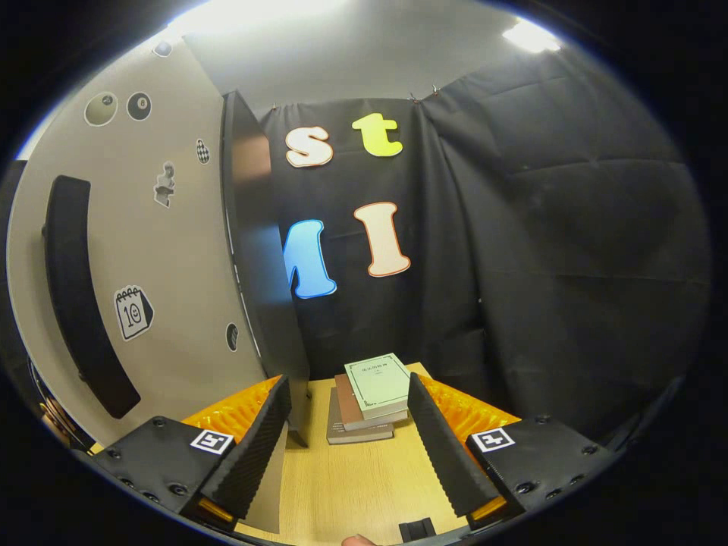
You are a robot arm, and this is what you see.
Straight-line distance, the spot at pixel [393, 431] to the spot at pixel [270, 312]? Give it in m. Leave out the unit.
0.394
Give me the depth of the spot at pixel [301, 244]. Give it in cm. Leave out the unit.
77.1
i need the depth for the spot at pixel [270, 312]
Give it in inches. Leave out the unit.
16.7
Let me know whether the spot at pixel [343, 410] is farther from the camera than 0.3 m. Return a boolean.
True
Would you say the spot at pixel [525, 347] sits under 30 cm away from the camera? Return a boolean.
False
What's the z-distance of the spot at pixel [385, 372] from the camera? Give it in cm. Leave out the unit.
56.1
